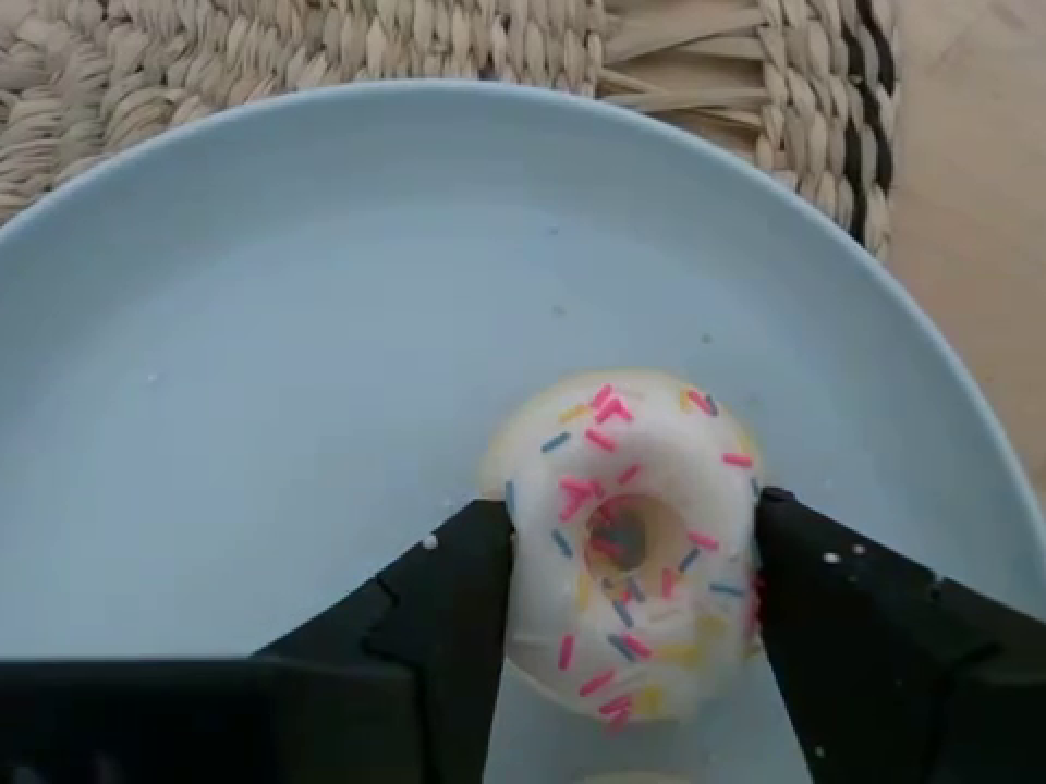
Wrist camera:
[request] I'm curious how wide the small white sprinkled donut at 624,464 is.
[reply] Maybe 3.2 centimetres.
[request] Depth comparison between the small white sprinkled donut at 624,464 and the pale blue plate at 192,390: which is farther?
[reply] My answer is the pale blue plate.
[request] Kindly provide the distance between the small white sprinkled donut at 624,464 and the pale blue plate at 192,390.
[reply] Straight line: 7.9 centimetres.
